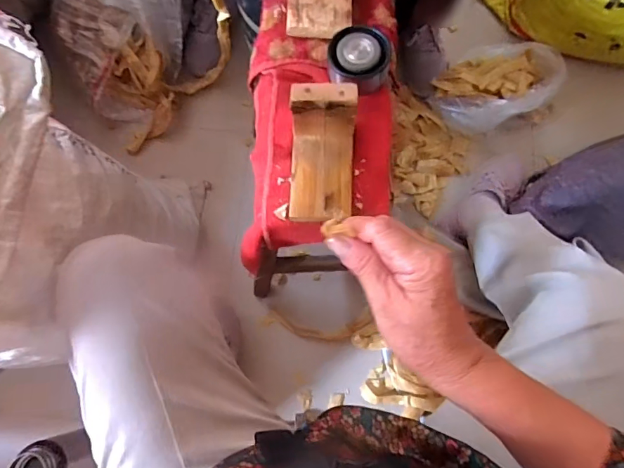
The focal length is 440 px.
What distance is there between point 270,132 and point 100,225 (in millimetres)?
246

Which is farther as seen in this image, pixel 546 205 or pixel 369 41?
pixel 546 205

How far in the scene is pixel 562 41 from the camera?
96.1cm

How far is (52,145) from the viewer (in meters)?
0.502

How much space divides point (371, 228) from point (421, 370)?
100 mm

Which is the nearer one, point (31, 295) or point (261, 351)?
point (31, 295)

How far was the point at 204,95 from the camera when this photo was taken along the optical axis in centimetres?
98.6

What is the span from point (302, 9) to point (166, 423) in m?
0.450

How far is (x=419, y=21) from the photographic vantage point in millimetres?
917

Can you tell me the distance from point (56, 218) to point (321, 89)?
0.304 metres

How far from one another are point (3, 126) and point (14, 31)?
9.8 cm

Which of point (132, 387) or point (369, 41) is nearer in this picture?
point (132, 387)

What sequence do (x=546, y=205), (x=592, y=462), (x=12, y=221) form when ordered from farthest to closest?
(x=546, y=205) → (x=12, y=221) → (x=592, y=462)

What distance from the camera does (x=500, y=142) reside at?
3.060ft

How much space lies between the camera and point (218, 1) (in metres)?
0.740

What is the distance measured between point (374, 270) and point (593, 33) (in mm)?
905

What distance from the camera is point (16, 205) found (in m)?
0.392

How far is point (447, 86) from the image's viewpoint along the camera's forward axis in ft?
3.013

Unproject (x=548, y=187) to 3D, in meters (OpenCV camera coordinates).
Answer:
(0.422, -0.083, 0.787)

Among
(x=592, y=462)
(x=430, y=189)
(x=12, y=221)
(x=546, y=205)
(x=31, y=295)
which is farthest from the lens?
(x=430, y=189)

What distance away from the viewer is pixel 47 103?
41.4cm

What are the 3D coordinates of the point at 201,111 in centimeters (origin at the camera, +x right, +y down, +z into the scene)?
(-24.7, -27.4, 97.5)

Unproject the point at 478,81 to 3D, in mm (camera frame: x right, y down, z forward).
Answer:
(335, -309, 888)
